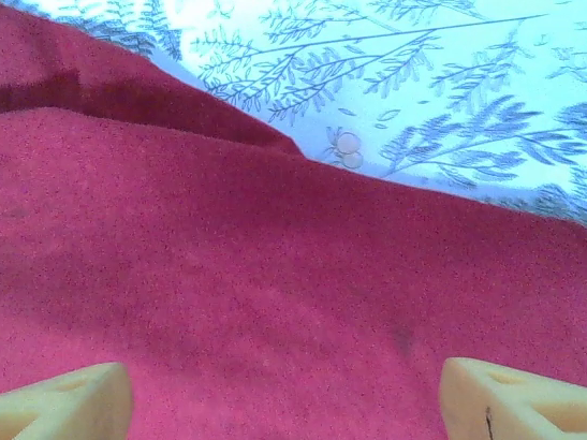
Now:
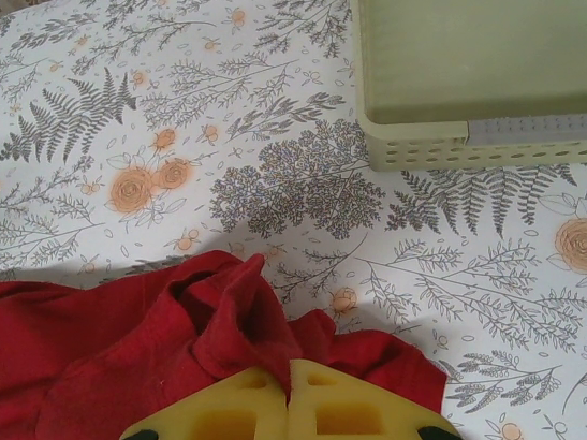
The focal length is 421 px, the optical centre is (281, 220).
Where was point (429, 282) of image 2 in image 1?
out of view
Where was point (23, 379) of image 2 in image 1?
out of view
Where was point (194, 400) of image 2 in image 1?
on the gripper
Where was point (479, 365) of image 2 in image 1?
out of view
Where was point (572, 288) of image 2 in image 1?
out of view
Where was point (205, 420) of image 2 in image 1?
on the gripper
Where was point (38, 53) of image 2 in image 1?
out of view
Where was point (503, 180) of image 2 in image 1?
out of view
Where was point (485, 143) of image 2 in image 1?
out of view
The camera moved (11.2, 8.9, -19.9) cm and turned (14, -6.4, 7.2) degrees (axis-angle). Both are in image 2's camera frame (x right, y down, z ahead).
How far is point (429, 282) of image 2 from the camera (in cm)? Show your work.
In image 1: out of view, so can't triangulate
Depth by eye ≈ 30.4 cm
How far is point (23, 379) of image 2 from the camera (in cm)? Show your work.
In image 1: out of view, so can't triangulate
Depth by eye ≈ 29.6 cm
